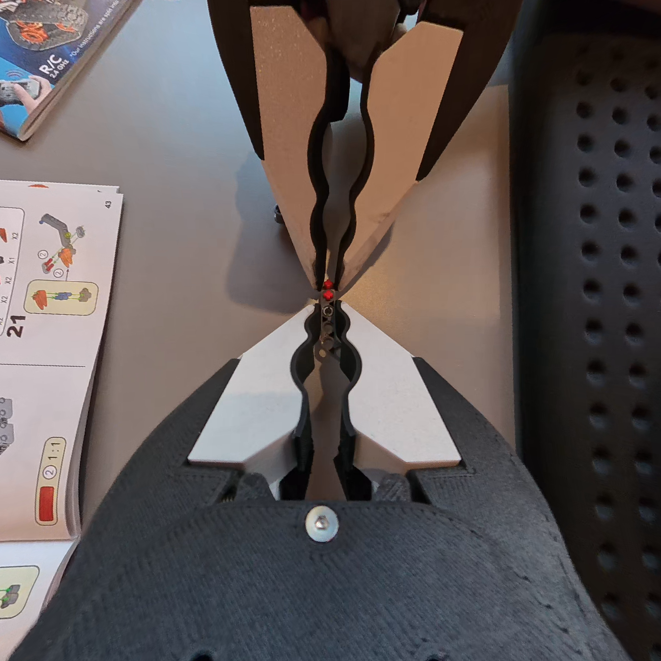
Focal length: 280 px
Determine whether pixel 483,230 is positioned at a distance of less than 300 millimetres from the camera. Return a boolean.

true

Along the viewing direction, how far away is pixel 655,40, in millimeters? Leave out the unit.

172

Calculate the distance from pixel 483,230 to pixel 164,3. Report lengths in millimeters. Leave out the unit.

245

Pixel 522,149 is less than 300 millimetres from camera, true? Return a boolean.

true

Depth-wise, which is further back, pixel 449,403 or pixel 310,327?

pixel 310,327

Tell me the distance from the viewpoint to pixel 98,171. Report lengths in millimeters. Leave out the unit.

159

